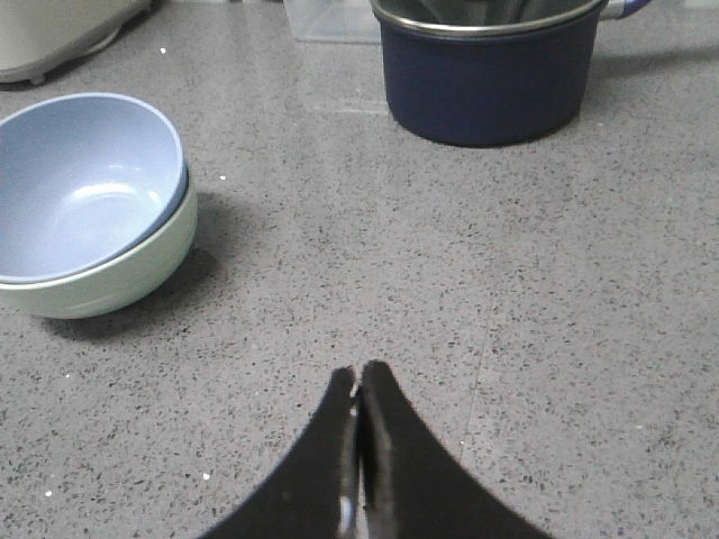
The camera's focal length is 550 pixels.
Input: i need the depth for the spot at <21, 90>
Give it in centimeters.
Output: Its depth is about 57.9 cm.
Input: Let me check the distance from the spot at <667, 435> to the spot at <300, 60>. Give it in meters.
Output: They're about 0.461 m apart.
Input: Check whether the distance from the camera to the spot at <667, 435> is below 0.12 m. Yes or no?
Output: No.
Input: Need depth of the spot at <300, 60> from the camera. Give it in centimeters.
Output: Its depth is about 55.9 cm.
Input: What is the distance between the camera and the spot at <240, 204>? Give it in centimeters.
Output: About 39.7 cm.
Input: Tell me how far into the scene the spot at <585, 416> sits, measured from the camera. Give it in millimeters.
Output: I'd estimate 252 mm.
